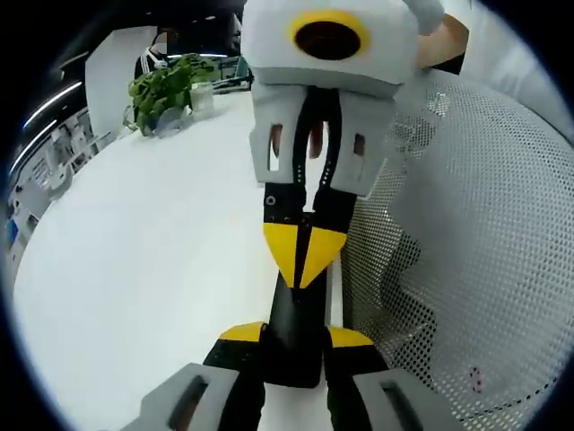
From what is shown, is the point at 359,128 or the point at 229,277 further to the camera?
the point at 229,277

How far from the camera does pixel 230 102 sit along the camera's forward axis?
72.6 centimetres

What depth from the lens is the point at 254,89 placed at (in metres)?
0.080

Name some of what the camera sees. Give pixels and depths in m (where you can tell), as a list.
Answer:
- remote control (296, 332): 0.111 m
- table (135, 269): 0.146 m
- white perforated mesh sheet (457, 233)

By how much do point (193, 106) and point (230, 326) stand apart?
701 millimetres

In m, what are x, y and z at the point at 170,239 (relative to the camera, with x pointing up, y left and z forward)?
(-0.011, 0.140, 0.177)

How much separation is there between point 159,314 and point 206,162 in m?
0.259

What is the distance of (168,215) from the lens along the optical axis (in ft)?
0.662

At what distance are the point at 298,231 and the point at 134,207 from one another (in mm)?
267

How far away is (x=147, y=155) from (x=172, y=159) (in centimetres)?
13.0

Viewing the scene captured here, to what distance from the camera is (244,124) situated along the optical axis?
0.440 metres

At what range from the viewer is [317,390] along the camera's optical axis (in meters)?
0.095

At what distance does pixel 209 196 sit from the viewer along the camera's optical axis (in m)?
0.226

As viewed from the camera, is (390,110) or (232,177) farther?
(232,177)

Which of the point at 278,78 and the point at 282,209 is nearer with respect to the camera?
the point at 278,78

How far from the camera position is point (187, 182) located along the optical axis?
0.249 m

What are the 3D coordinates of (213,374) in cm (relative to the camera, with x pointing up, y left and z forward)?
(-5.3, 3.1, 4.9)

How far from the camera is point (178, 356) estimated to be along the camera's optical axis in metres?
0.102
